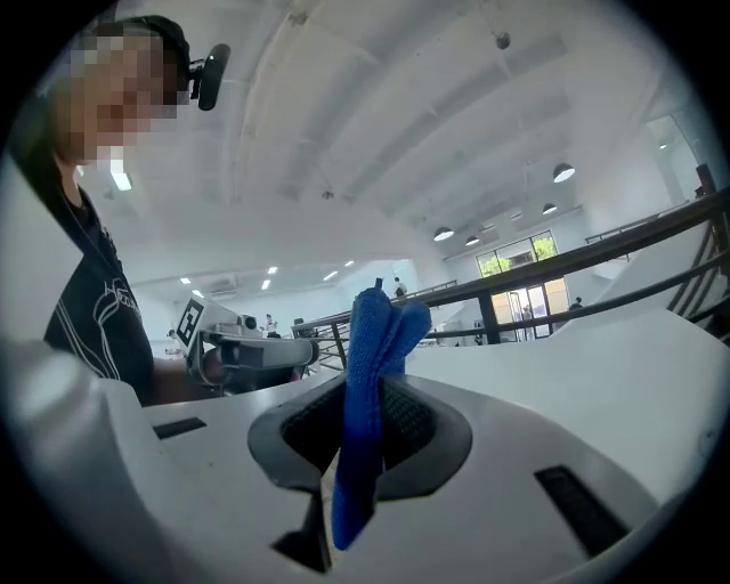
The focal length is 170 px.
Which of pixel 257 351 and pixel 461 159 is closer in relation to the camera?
pixel 257 351

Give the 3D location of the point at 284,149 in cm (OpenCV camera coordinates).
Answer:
(-133.3, -232.9, 224.8)

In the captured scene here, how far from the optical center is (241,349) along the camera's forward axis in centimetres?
15.1

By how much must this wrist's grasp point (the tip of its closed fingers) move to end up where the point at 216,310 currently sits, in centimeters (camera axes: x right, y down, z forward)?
(-17.8, -2.7, 6.8)

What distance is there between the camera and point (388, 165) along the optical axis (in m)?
3.38

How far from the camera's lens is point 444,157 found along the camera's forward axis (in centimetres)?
325.9

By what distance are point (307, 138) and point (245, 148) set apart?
39.24 inches

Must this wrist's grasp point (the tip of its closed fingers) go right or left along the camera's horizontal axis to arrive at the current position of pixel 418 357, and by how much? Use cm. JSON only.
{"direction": "right", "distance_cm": 26.4}

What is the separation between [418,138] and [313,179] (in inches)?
91.65

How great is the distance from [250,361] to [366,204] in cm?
517.5

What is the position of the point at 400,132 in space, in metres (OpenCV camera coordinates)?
(0.692, -3.008, 2.587)

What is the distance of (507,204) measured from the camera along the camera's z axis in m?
4.63

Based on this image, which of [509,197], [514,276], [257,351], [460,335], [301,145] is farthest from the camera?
[509,197]

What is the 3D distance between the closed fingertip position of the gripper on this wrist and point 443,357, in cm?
72.2

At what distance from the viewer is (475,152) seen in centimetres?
302.9

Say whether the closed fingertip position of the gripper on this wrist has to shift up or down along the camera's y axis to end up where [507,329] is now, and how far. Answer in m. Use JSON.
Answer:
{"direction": "down", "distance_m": 0.130}

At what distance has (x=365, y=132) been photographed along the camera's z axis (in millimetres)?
2445

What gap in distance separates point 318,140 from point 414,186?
2.78 meters

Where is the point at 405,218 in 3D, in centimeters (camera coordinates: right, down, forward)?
(136.1, -239.1, 544.0)

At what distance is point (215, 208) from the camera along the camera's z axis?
256.5 centimetres

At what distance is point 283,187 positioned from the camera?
3.08 metres

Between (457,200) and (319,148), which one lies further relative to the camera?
(457,200)

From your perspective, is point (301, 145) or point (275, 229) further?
point (275, 229)

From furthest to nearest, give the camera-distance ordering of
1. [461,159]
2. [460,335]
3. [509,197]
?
[509,197], [461,159], [460,335]

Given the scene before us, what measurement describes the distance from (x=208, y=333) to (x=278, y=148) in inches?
131.07

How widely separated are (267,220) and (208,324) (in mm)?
4020

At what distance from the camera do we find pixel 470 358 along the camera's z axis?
59.2 cm
